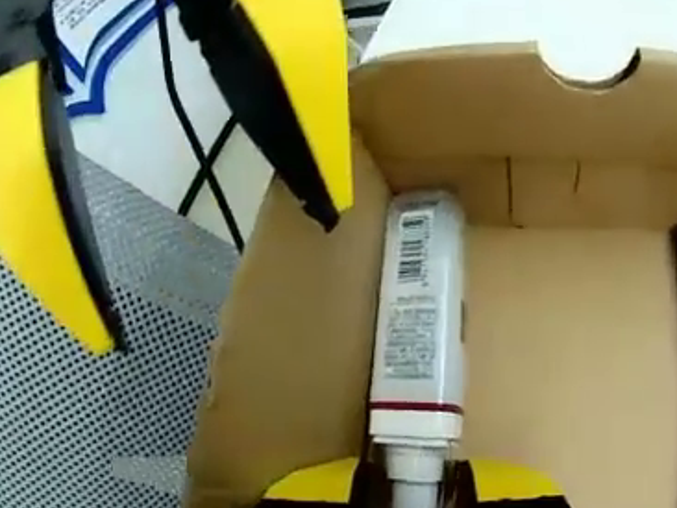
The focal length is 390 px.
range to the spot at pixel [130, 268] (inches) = 6.7
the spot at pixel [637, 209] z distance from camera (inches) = 4.6
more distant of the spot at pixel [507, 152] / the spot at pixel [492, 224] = spot at pixel [492, 224]
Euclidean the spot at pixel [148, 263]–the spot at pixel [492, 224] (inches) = 6.2
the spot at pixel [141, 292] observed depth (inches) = 6.7
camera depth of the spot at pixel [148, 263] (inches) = 6.9
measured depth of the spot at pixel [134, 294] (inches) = 6.7
